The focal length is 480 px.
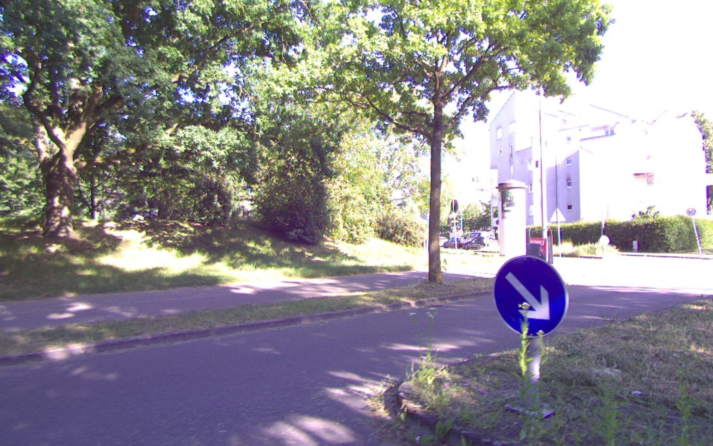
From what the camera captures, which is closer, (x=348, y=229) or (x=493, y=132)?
(x=348, y=229)

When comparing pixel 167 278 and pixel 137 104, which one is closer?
pixel 137 104

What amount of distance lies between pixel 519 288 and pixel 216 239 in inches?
754

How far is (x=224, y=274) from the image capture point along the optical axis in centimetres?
1533

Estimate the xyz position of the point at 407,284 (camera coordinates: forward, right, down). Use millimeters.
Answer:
(13617, 1421, 1654)

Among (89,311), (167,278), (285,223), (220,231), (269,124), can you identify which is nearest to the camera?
(89,311)

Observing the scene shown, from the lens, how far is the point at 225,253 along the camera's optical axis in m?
19.8

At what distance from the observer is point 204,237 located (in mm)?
21226

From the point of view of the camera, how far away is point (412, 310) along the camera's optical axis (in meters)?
10.5

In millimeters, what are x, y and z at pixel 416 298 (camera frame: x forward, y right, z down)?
(11750, 1426, 1740)

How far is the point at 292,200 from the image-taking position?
2402 centimetres

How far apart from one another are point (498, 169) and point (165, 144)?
57716 mm

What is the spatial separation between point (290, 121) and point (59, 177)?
9.26 metres

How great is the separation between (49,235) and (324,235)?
13283 millimetres

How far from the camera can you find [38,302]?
1090 centimetres

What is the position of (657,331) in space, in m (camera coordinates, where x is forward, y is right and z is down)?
(6.56, 3.98, 1.39)

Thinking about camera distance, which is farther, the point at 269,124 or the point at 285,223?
the point at 285,223

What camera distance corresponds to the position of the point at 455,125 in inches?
654

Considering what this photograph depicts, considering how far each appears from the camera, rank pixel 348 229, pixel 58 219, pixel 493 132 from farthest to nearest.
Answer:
1. pixel 493 132
2. pixel 348 229
3. pixel 58 219

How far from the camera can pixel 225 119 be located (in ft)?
62.5

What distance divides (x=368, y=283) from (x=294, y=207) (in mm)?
10485

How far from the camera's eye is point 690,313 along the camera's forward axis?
27.3 feet

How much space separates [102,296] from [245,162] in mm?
6432
